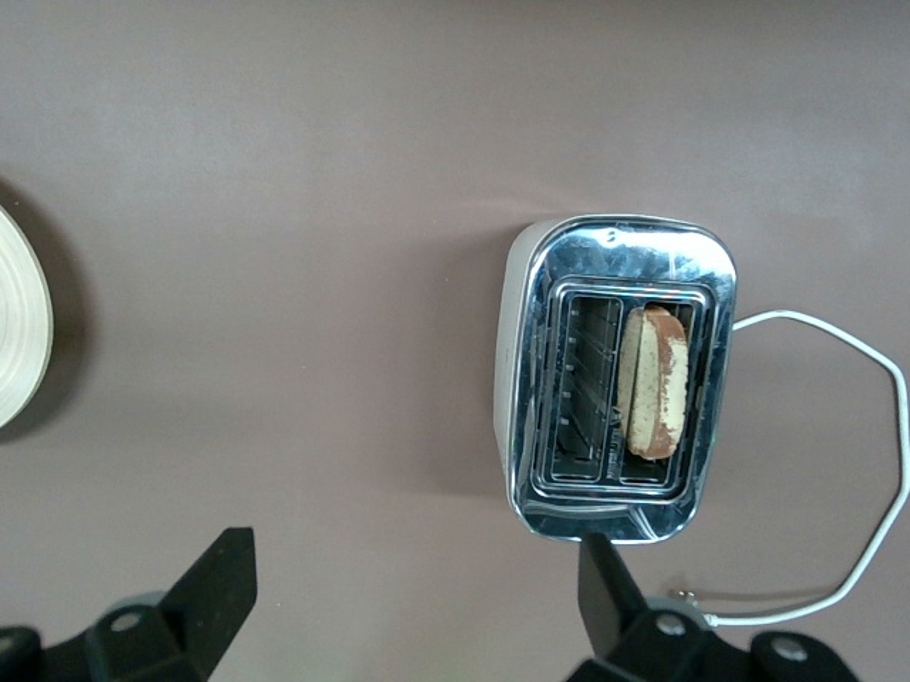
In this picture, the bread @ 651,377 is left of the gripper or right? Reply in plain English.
I'd say right.
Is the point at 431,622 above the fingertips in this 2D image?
No.
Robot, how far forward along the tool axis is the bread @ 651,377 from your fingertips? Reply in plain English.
About 205 mm along the axis.
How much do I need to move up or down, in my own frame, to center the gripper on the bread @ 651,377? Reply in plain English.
13 mm up in the wrist view.
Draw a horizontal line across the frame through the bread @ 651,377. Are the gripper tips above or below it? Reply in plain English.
The gripper tips appear below the bread @ 651,377 in the frame.
